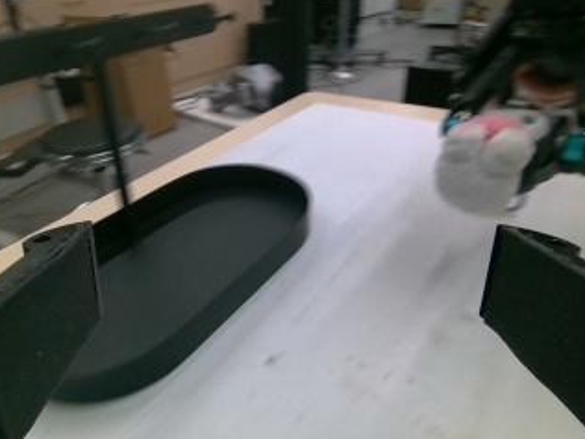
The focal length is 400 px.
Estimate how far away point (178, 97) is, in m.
2.956
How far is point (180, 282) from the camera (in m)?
0.337
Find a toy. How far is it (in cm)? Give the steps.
Location: (485, 162)
Edge pixels: (445, 134), (523, 171)
Span in pixels = √((523 - 445)² + (171 - 134)²) = 86 px
Real span ≈ 4.5 cm
Depth = focal length × real span / span in pixels = 400 × 4.5 / 86 = 20.9 cm
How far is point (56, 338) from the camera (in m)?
0.072
